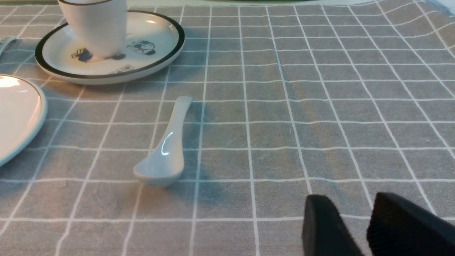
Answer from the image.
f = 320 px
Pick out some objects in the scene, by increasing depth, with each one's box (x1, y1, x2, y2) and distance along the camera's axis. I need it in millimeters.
- white ceramic spoon: [133, 96, 192, 187]; 274 mm
- white plate: [0, 75, 48, 166]; 334 mm
- white cup: [58, 0, 127, 58]; 387 mm
- white ceramic spoon: [0, 36, 17, 57]; 459 mm
- white plate: [35, 11, 185, 85]; 461 mm

